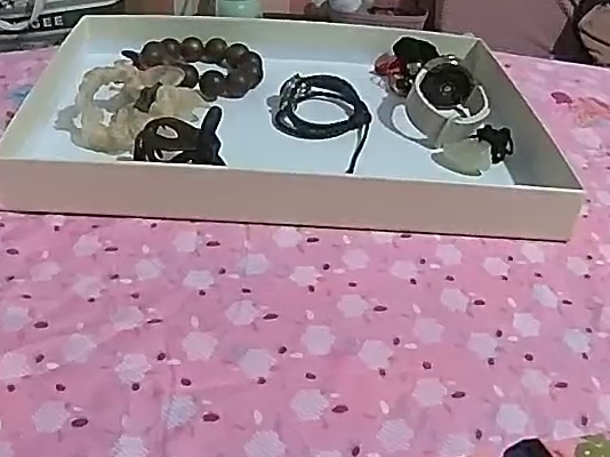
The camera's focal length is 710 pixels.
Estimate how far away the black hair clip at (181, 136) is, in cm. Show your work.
Real size ≈ 4.7 cm
Opposite edges: (134, 138), (217, 136)
Size in pixels = sqrt((217 - 134)^2 + (138 - 136)^2) = 83 px
Distance = focal length * real size / size in pixels = 710 * 4.7 / 83 = 40.2 cm
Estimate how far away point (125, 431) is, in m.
0.273
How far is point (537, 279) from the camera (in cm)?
34.7
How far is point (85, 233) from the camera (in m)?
0.379
